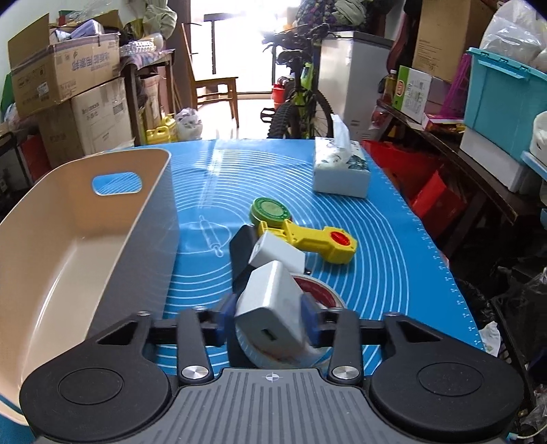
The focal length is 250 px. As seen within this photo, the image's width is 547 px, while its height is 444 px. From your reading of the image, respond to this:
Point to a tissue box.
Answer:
(342, 171)

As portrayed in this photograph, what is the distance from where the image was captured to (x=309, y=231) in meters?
0.277

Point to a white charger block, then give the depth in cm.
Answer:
(270, 302), 11.1 cm

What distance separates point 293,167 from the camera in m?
0.466

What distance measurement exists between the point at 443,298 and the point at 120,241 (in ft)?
1.395

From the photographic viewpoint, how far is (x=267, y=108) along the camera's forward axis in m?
1.016

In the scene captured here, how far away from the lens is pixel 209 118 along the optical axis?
2112mm

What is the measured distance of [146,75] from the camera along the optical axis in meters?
1.209

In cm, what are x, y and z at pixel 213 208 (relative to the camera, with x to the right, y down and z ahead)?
(-8.7, -4.7, 36.8)

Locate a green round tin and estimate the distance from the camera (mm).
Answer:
(270, 210), 299 mm

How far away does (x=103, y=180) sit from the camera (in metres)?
0.438

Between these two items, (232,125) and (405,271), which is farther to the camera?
(232,125)

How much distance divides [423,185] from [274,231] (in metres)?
0.934

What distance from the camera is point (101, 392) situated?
42mm

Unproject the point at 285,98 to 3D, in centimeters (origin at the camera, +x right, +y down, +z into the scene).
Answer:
(9.2, -97.0, 155.3)

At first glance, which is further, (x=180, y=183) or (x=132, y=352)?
(x=180, y=183)

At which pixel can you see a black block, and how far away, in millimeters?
[243, 249], 267 millimeters

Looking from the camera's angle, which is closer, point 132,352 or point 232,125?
point 132,352

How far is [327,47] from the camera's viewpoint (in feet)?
4.531

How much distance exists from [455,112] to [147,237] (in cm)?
100.8

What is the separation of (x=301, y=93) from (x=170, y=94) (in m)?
1.265
